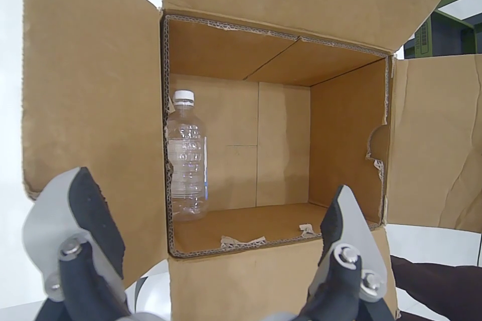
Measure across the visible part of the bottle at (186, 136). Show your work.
Physical size: about 18.4 cm
Edge pixels: (186, 90), (188, 219)
Apparent size = sqrt((188 - 186)^2 + (219 - 90)^2) = 129 px
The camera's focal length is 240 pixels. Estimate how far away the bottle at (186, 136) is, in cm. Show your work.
Depth = focal length * physical size / apparent size = 240 * 18.4 / 129 = 34.2 cm
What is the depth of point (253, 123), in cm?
42.4
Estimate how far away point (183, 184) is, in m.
0.333
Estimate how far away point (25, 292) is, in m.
0.330
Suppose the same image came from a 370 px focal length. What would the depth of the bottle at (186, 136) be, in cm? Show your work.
Depth = focal length * physical size / apparent size = 370 * 18.4 / 129 = 52.8 cm
